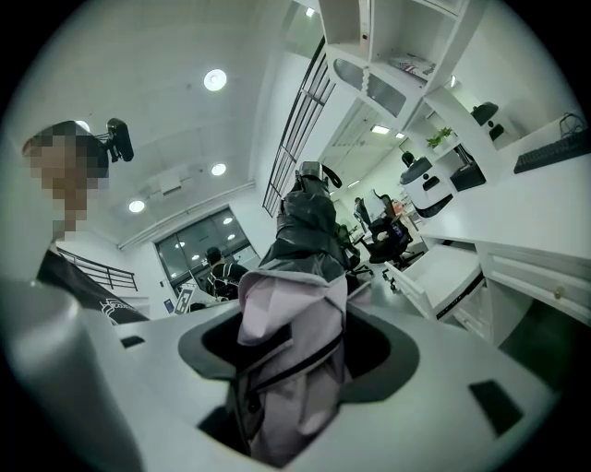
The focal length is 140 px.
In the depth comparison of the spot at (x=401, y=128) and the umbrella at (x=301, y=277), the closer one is the umbrella at (x=301, y=277).
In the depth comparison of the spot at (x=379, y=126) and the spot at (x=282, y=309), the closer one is the spot at (x=282, y=309).
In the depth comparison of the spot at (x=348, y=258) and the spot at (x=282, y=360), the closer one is the spot at (x=282, y=360).
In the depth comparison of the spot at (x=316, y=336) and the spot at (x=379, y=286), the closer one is the spot at (x=316, y=336).
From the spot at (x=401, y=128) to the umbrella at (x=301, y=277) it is 1.001 m.
